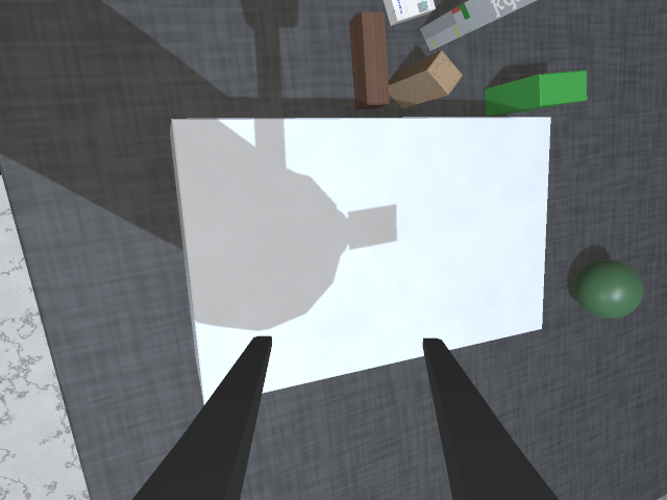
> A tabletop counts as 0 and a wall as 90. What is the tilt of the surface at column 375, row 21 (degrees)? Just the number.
0
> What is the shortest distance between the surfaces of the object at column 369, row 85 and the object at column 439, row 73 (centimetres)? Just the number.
0.7
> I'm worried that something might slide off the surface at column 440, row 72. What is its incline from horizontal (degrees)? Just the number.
1
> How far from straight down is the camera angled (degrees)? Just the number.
23
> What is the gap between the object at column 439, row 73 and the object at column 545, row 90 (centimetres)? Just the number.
6.8
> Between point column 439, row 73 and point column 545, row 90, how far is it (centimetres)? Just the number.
9.3
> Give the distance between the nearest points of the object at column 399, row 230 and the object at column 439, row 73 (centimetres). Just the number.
1.5
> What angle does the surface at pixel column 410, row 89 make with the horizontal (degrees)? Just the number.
90
